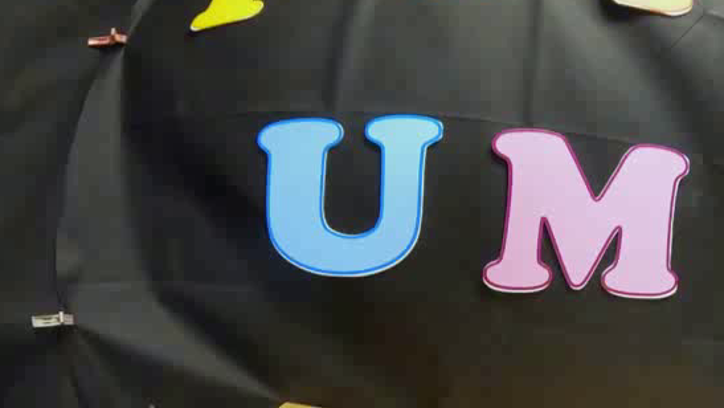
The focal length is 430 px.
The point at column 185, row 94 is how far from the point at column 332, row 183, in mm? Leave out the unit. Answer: 428
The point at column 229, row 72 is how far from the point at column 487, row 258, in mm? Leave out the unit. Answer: 665
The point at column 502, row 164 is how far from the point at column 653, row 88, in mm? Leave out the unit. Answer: 329
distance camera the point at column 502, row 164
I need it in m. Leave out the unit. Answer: 0.676
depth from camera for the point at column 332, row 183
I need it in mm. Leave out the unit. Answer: 742
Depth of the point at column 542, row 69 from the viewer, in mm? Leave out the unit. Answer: 672
